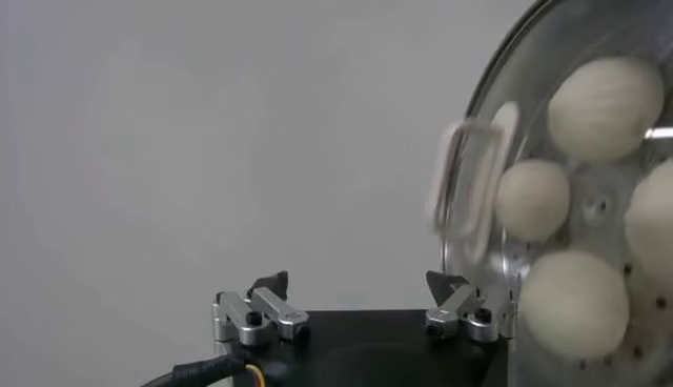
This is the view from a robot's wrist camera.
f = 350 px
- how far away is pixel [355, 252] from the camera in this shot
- 57.4 centimeters.
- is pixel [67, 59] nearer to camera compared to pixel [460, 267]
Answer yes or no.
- No.
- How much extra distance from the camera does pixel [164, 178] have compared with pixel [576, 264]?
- 31.1 centimeters.
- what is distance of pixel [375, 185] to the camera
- 56.8 centimeters.
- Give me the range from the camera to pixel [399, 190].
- 57.0 centimeters.
